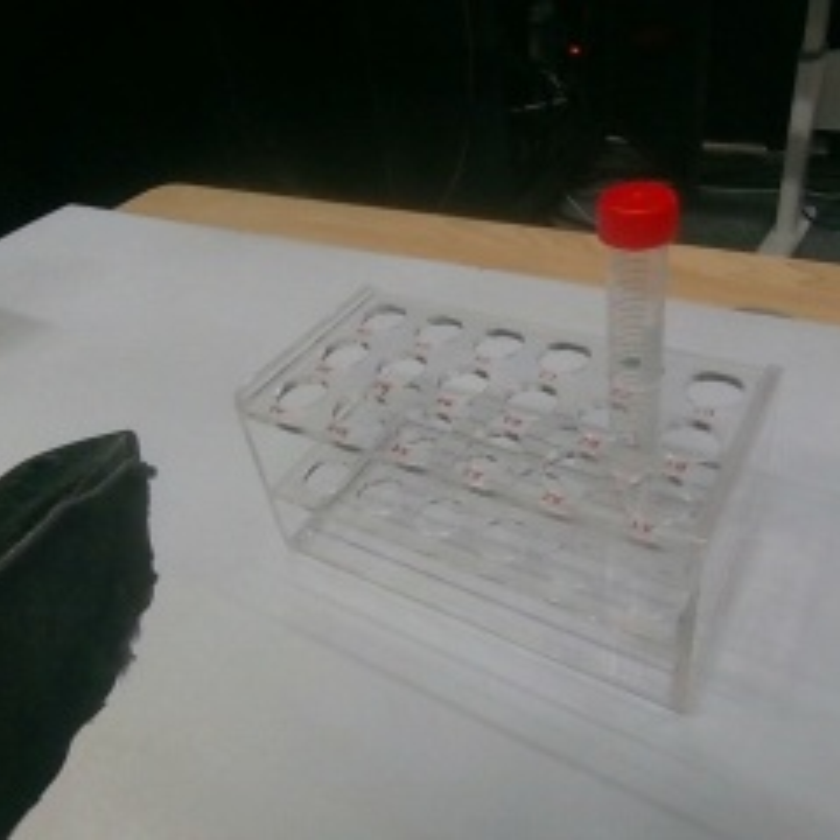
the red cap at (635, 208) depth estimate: 0.20 m
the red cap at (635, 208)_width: 0.02 m
